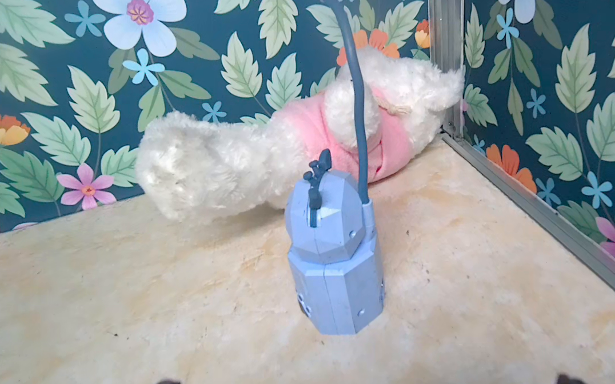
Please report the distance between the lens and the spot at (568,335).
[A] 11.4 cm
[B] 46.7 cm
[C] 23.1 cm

C

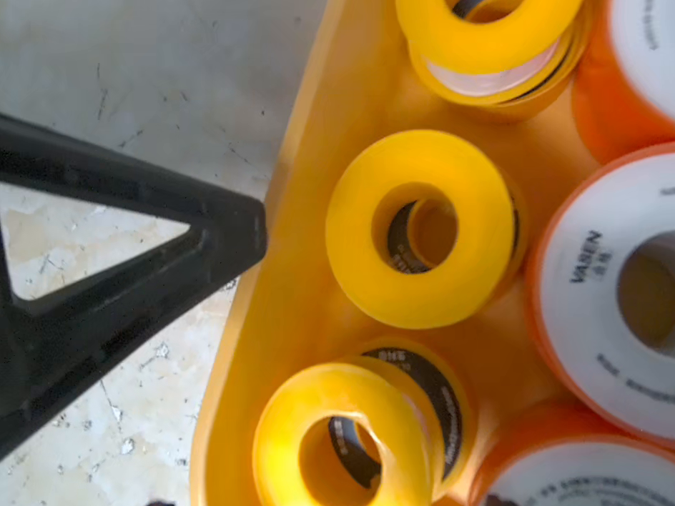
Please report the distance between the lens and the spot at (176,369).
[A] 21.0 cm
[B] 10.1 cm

A

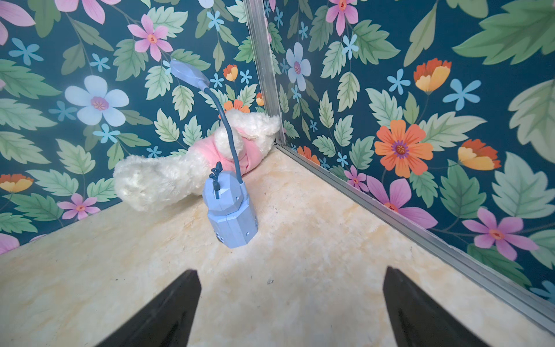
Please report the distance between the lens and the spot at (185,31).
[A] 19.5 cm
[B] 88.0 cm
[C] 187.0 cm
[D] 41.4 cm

D

